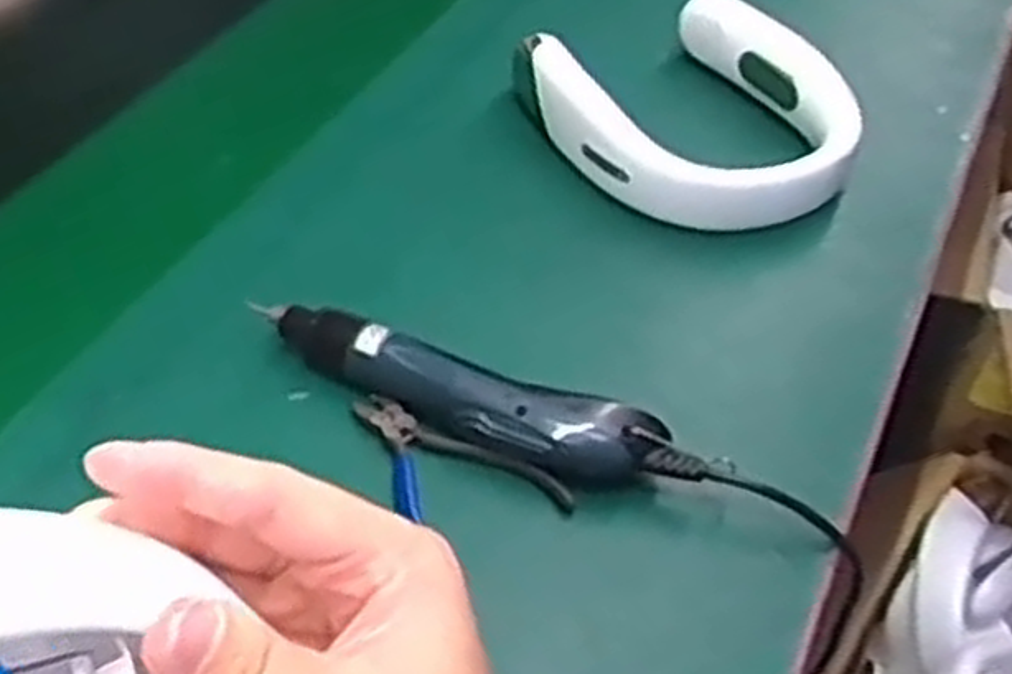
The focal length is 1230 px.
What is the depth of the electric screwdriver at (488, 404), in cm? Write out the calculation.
Edge pixels: (250, 307), (719, 466)
True span across the view ~ 25.3 cm
Span in the image = sqrt((719 - 250)**2 + (466 - 307)**2) = 495 px
Depth = focal length * true span / span in the image = 1230 * 25.3 / 495 = 62.9 cm
